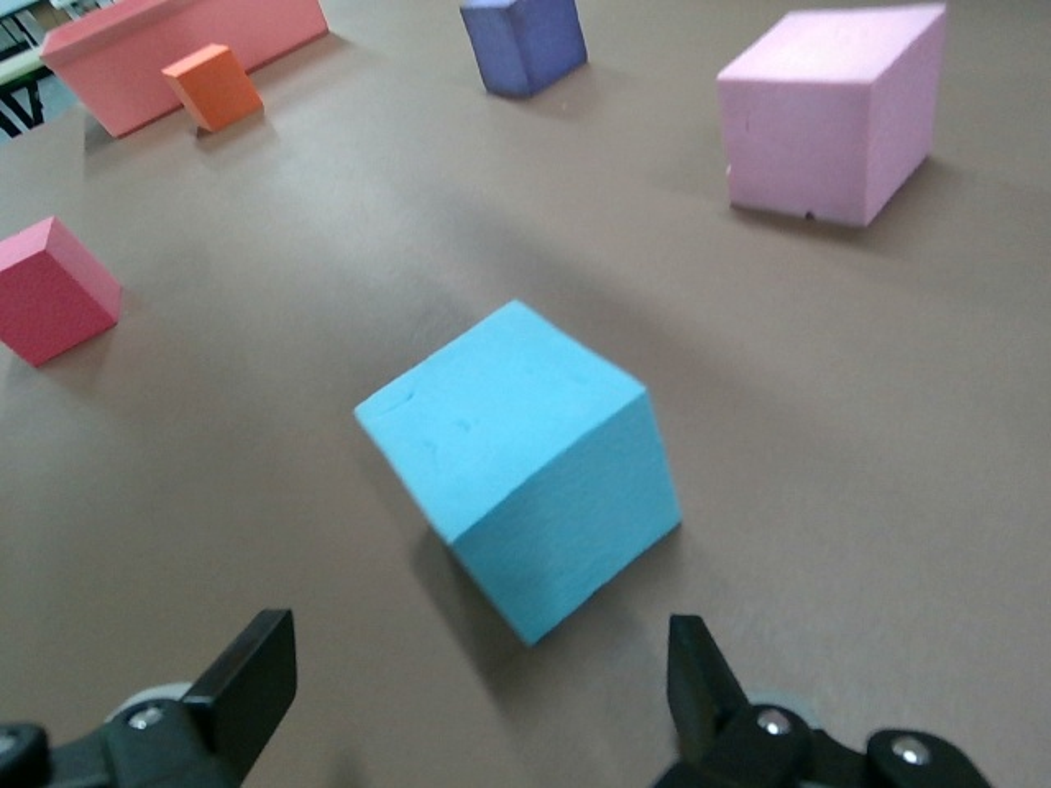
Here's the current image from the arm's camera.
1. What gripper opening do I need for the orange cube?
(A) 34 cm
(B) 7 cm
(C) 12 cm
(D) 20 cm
B
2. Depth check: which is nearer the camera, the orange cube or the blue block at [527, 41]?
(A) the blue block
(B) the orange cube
A
